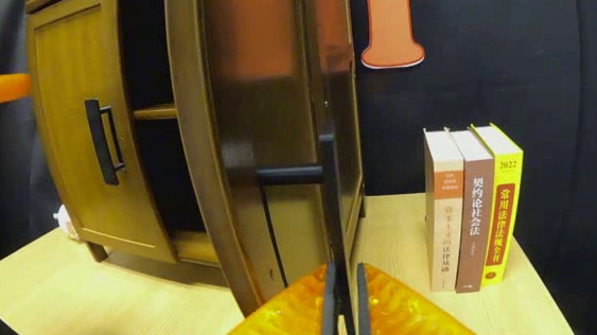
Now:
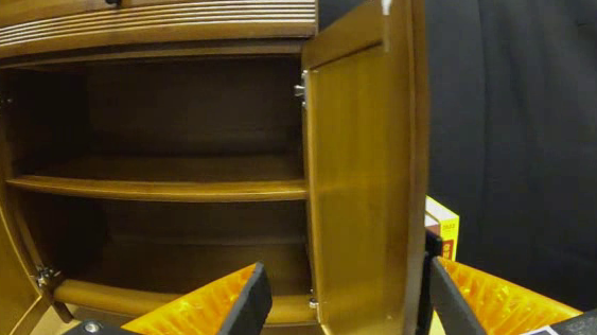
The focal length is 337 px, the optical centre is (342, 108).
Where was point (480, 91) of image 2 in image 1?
[573, 15]
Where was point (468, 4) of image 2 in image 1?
out of view
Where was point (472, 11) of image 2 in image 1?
out of view
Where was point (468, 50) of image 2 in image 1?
out of view
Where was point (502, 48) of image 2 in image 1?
out of view
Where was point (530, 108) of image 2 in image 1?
out of view
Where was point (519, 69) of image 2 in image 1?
out of view
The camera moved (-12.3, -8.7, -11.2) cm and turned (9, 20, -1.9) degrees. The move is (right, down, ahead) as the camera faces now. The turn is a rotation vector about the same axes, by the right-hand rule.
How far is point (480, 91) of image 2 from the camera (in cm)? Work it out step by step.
In image 1: (573, 15)
Lens distortion: too large to triangulate
Estimated depth ≈ 115.1 cm
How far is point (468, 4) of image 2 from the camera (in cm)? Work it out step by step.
In image 1: out of view, so can't triangulate
Estimated depth ≈ 116.7 cm
